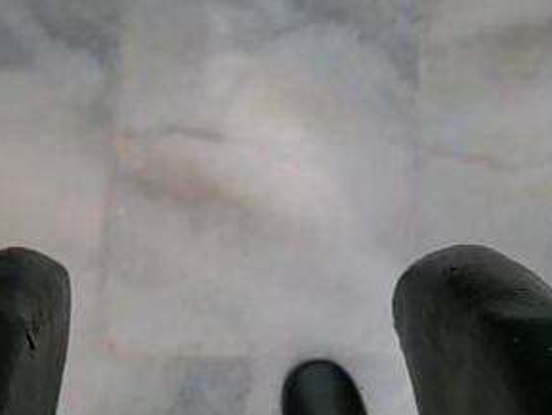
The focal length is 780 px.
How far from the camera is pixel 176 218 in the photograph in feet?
2.23

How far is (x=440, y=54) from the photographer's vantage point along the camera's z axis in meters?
0.73

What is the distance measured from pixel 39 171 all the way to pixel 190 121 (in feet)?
0.46

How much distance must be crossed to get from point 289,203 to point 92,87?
0.672 ft

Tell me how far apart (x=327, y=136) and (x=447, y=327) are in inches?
24.63

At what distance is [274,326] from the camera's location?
674 mm

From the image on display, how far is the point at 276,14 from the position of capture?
72.2 centimetres

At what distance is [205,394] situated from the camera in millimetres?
656

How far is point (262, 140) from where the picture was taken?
701 mm

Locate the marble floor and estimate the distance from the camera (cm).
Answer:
(253, 140), 70.0 cm

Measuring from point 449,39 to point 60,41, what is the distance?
13.99 inches

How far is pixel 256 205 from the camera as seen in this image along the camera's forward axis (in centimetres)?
69.1

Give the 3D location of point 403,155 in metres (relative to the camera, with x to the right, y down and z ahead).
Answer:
(0.112, -0.046, 0.715)

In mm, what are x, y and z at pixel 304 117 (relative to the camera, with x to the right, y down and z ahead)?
(24, -80, 710)

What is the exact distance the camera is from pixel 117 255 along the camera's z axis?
66.8 centimetres
